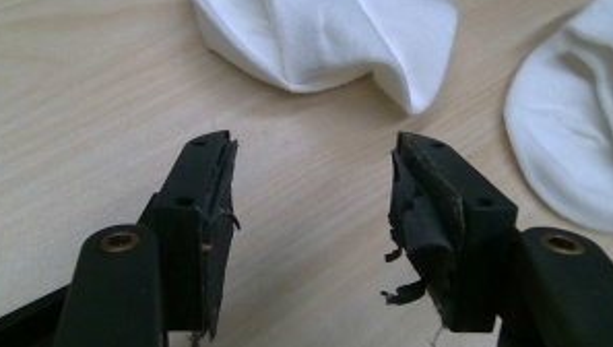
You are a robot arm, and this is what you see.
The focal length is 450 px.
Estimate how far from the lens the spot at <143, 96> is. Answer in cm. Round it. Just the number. 15
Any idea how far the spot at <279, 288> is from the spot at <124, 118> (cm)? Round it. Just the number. 7
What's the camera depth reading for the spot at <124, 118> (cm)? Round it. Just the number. 14
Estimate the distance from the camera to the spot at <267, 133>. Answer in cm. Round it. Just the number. 15
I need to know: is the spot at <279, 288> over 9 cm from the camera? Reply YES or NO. YES
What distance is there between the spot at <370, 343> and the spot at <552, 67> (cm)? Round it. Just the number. 14
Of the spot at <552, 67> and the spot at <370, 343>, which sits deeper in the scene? spot at <552, 67>
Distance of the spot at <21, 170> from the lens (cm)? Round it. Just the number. 13
